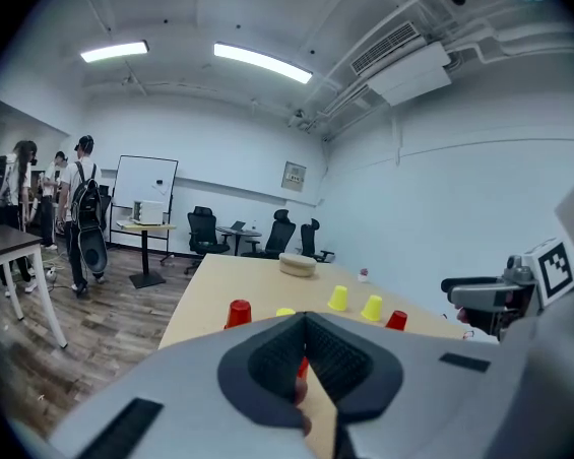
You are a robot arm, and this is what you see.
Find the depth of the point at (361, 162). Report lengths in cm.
222.3
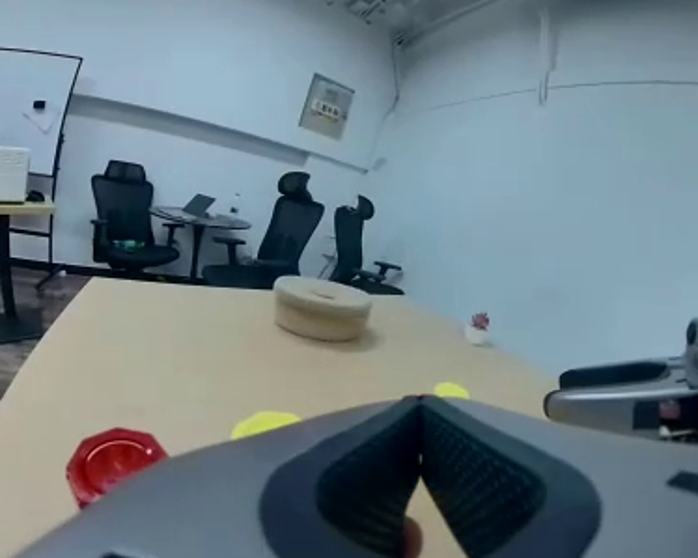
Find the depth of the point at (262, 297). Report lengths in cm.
75.3
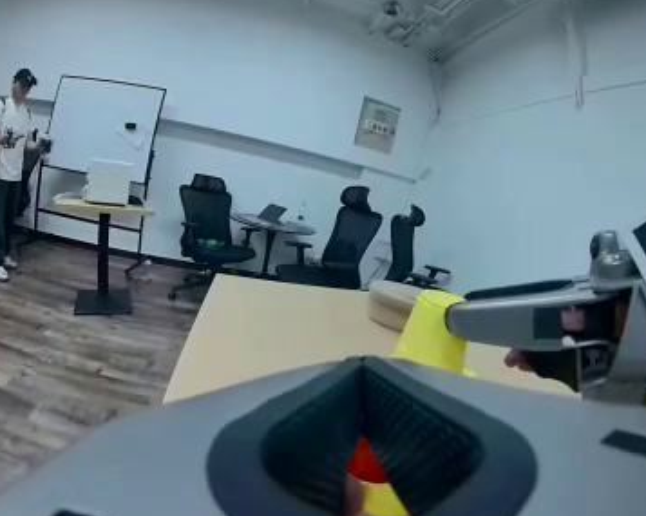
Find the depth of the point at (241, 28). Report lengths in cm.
217.6
